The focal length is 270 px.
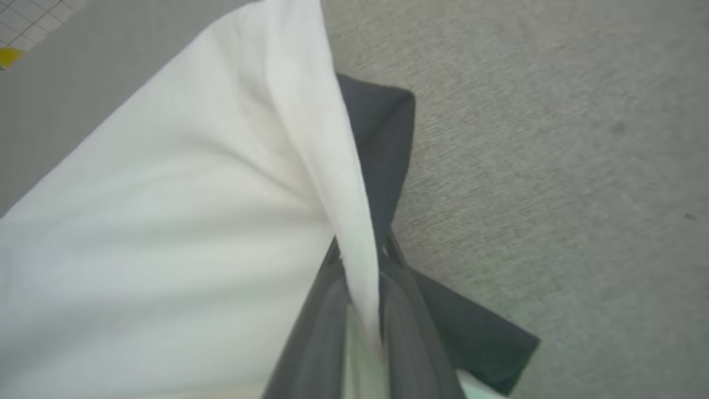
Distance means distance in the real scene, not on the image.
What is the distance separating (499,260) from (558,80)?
8.4cm

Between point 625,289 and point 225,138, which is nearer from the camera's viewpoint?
point 625,289

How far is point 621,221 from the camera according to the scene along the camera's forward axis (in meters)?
0.102

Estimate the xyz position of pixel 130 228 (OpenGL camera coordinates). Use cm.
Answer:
(-12.1, -1.6, -14.5)

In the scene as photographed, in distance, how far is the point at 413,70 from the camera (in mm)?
133

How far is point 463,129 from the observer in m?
0.121

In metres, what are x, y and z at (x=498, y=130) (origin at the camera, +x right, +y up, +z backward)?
(0.064, 0.030, -0.119)

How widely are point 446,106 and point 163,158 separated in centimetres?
15.1

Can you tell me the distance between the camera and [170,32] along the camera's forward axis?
6.65 inches

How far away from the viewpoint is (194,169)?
0.476ft

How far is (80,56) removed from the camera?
19.0cm

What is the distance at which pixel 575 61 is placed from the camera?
0.117 m

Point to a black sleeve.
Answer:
(383, 144)

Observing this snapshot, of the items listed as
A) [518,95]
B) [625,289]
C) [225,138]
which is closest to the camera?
[625,289]

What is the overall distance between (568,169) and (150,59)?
9.32 inches

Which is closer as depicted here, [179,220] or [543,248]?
[543,248]

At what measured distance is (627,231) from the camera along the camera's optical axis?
0.101m

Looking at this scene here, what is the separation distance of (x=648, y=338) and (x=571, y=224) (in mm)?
48
